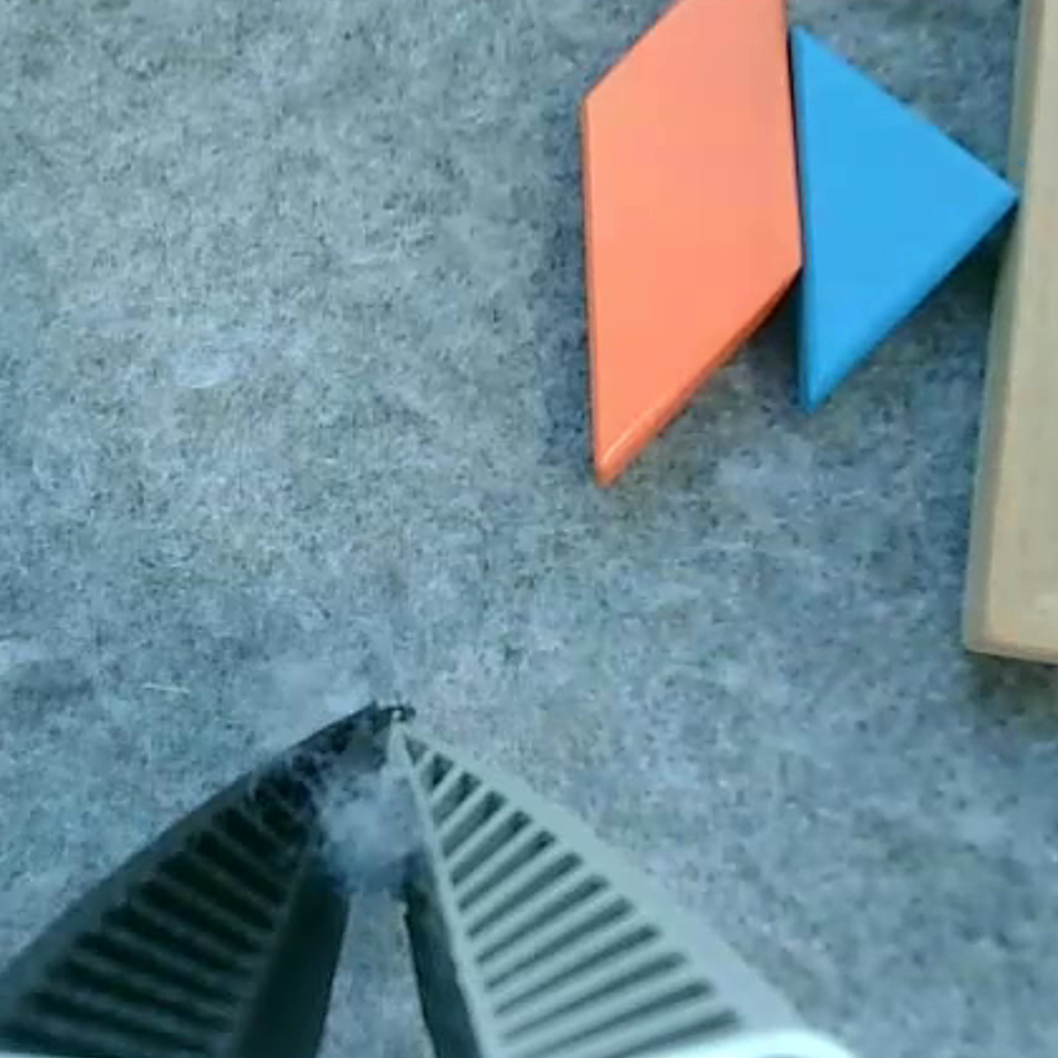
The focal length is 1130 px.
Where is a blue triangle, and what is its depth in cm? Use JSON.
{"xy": [880, 205], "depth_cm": 13.2}
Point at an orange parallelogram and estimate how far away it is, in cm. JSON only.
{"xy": [691, 205], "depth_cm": 13.6}
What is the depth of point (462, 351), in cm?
14.8
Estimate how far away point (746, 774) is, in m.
0.133
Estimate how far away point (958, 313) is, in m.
0.138
